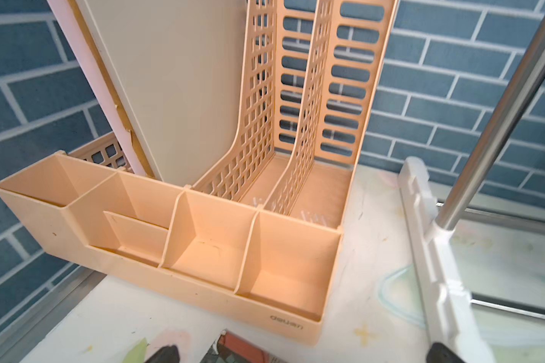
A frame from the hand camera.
<question>The peach file organizer at <231, 243> — how far ahead of the fingertips along the approach axis?</question>
<answer>17.3 cm more.</answer>
<question>Before grasping the peach file organizer at <231, 243>, should you move the gripper right? True or false?</question>
<answer>False</answer>
